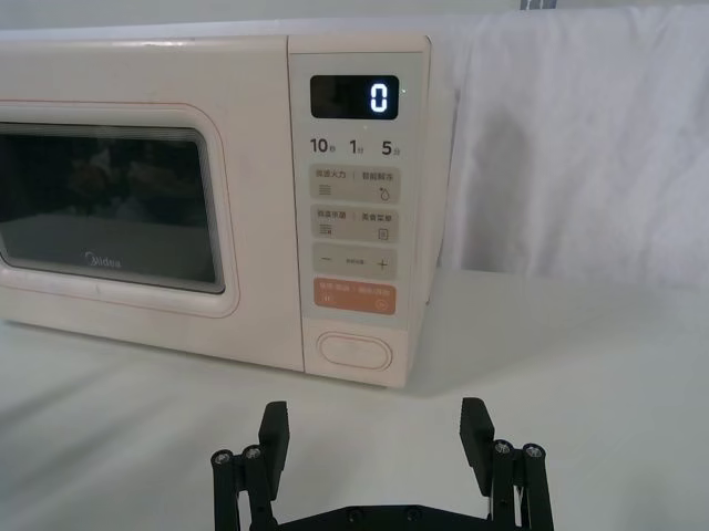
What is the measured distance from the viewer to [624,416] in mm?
322

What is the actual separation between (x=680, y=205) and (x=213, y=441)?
23.70 inches

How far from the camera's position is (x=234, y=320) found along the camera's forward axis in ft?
1.12

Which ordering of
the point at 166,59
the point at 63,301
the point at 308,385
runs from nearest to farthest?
the point at 166,59 → the point at 308,385 → the point at 63,301

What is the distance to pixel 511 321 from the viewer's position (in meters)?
0.44

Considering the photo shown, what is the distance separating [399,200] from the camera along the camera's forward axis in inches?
10.64

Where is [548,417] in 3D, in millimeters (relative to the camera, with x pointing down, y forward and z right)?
(111, 322, 145)

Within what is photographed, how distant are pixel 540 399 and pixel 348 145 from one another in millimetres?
243

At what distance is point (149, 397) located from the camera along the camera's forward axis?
1.107 ft

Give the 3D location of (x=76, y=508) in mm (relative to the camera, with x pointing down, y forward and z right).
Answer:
(141, 253, -162)

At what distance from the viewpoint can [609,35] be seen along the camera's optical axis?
500 millimetres

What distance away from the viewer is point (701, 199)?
539 millimetres

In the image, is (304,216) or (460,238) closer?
(304,216)

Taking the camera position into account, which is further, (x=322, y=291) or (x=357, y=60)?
(x=322, y=291)

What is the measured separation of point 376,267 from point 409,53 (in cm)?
13.0

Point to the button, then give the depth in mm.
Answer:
[355,350], 324 mm

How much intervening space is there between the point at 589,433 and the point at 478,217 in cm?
35.8

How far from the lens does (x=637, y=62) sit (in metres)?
0.50
